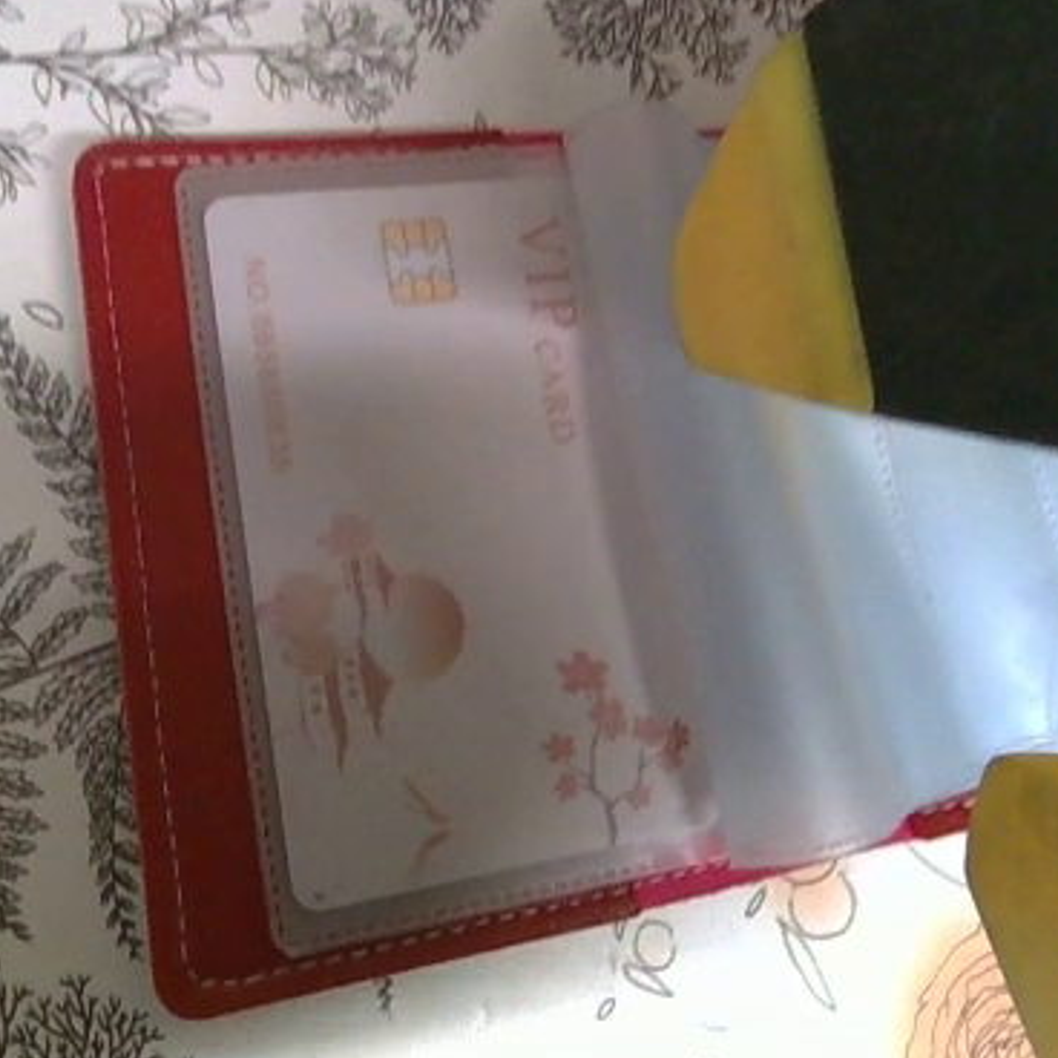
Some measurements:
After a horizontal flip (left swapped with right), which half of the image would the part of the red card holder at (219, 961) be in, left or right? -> Right.
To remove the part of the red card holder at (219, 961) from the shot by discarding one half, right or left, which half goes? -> Left.
